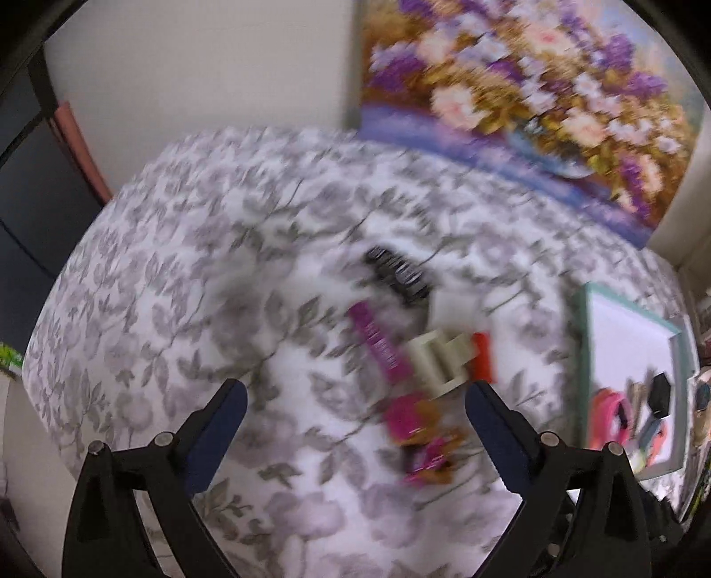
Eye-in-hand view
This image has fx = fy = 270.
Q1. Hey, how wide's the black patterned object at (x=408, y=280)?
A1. 1.2 in

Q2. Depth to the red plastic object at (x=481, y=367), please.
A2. 8.1 in

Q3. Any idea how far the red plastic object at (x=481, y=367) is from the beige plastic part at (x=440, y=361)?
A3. 1.5 in

